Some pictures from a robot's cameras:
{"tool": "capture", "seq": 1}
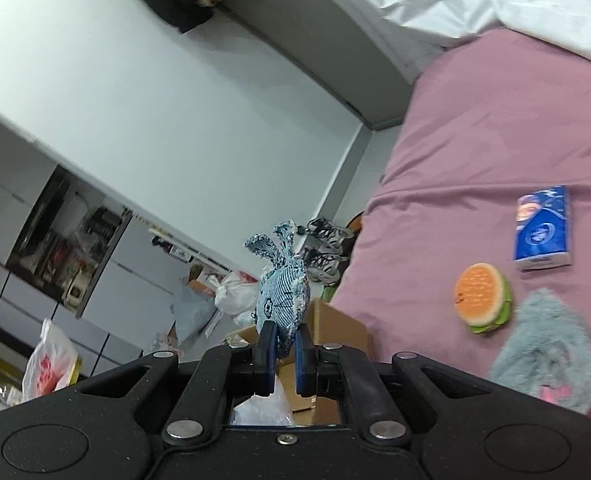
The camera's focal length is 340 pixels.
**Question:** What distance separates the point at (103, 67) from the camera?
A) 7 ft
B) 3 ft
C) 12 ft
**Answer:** B)

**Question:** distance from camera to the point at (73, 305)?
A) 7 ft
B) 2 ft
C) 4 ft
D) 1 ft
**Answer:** A)

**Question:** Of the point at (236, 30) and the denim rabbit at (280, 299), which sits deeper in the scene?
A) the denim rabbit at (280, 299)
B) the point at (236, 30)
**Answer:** B)

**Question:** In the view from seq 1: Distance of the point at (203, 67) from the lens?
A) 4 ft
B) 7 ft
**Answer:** A)

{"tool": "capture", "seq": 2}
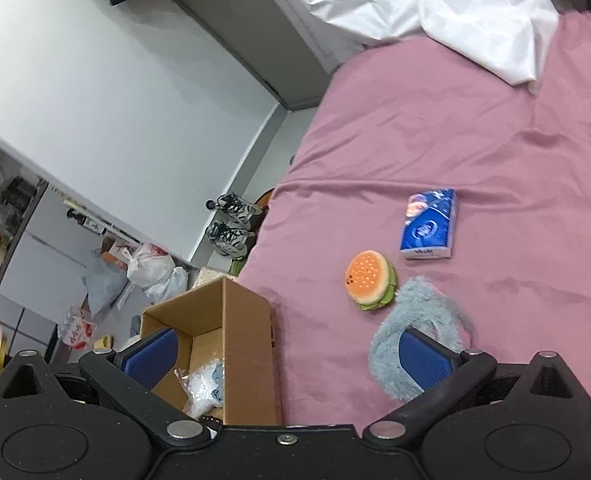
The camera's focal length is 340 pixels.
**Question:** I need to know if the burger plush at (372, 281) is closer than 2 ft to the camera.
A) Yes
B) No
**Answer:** A)

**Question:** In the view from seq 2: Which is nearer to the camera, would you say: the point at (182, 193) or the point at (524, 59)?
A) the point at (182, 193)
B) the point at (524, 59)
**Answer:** B)

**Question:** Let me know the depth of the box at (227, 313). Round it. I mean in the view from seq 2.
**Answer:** 1 ft

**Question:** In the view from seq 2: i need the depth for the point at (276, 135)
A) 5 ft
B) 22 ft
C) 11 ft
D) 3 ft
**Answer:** A)

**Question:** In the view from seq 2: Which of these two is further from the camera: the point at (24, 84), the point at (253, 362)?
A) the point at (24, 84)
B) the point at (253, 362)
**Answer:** A)

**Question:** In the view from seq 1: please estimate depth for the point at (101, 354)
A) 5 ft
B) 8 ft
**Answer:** B)

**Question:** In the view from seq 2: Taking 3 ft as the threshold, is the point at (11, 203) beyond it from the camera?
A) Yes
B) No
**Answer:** A)

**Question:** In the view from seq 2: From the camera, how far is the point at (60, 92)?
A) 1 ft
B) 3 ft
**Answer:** B)

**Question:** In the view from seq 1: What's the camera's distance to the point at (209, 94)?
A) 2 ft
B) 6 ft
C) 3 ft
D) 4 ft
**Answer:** D)

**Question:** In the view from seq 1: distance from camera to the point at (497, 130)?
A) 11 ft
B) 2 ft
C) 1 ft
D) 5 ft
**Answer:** C)

